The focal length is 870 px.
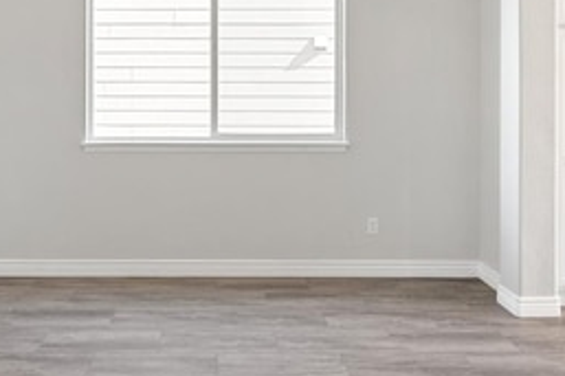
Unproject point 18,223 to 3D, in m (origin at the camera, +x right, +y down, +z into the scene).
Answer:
(-1.76, 0.23, 5.71)

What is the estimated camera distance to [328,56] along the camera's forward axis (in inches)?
228

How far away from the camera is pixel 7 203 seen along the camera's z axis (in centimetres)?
569

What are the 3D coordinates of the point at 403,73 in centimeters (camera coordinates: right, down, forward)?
(80, -77, 578)

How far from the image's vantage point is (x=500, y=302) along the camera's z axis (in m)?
5.33

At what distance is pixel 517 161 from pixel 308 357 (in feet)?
5.72

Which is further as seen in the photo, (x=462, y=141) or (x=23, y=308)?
(x=462, y=141)

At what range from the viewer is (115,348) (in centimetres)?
427

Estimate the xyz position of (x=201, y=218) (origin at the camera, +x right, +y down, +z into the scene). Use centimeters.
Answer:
(-55, 20, 582)

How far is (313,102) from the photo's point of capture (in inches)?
229

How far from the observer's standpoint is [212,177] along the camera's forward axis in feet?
19.0

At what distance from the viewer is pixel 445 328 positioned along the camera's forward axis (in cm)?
478

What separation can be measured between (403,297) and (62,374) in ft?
7.47

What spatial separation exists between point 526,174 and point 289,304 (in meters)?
1.54

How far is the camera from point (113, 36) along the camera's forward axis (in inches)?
223

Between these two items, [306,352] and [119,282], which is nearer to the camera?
[306,352]

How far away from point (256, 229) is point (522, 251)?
1.71 m

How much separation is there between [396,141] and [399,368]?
6.82 ft

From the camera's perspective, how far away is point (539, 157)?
16.4 feet

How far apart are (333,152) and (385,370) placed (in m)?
2.05

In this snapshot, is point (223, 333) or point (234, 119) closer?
point (223, 333)
